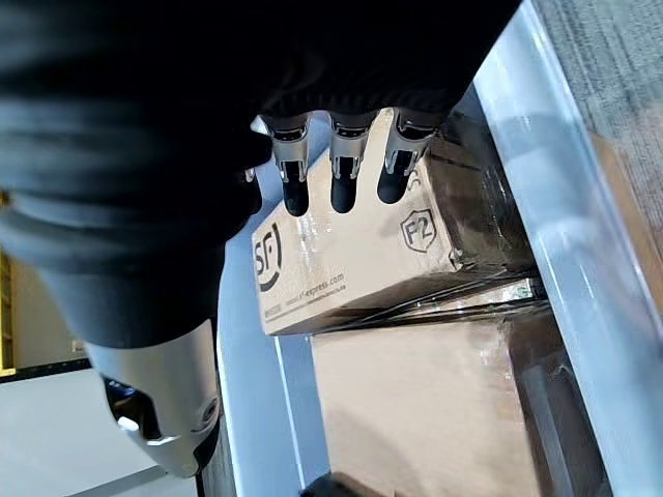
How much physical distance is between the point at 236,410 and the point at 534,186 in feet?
1.379

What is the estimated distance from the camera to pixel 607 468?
4.49 inches

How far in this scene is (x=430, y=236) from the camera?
212mm

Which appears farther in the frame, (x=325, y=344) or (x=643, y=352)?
(x=325, y=344)

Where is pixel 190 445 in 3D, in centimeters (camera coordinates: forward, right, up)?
(8.8, -3.4, -4.9)

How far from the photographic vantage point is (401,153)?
0.131 m

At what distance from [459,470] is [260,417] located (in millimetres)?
269

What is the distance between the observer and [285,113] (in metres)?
0.096

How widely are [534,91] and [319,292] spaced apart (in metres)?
0.222

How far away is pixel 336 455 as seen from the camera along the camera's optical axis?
0.378m

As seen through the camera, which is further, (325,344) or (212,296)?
(325,344)

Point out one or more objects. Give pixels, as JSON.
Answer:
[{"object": "plain cardboard box", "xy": [415, 404]}, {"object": "printed cardboard box", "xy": [352, 258]}]

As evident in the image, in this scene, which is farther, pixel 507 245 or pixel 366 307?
pixel 366 307

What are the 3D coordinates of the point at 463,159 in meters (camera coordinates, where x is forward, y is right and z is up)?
(0.249, 0.112, 0.080)

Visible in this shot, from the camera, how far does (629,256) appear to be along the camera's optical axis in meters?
0.116

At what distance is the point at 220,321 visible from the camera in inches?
17.84

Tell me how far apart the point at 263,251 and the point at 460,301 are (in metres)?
0.229

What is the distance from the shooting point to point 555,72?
0.130 meters
